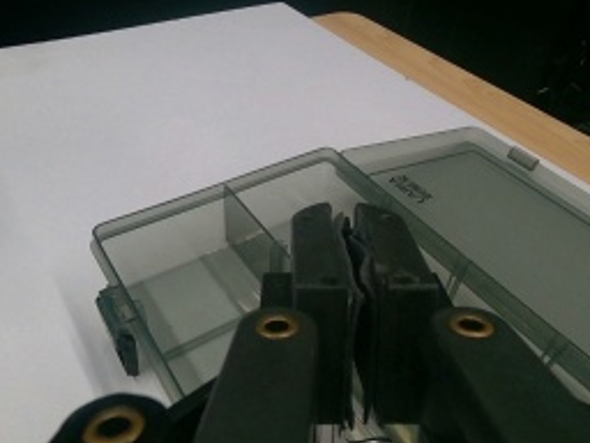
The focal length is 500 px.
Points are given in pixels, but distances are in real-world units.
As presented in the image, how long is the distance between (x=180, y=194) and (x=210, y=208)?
6.1 centimetres

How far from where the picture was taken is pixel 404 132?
0.37m

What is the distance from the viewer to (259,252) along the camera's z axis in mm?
234

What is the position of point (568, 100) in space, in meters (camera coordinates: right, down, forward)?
(0.924, -0.409, 1.673)

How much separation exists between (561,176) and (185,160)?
0.791 feet

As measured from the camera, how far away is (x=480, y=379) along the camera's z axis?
6.0 cm

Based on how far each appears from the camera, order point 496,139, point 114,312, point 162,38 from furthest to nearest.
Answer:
1. point 162,38
2. point 496,139
3. point 114,312

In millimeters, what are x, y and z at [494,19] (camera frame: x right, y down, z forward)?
(581, -588, 1441)

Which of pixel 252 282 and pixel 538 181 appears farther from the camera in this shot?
pixel 538 181

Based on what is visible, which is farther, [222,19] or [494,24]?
[494,24]

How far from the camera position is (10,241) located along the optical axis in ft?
0.85

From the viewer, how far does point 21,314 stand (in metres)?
0.23

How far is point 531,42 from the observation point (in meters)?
1.42

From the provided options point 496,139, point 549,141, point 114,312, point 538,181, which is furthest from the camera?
point 549,141

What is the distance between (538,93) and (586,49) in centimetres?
30.8

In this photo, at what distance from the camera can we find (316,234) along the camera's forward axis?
0.314ft

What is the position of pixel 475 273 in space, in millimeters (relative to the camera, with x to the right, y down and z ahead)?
(79, 23, 218)

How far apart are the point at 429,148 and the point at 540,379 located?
0.902 ft

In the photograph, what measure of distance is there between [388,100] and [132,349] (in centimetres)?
28.8

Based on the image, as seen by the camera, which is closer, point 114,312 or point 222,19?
point 114,312

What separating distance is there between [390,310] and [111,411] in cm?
4.1

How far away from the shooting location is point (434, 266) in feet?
0.76

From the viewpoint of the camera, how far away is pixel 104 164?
1.026 feet
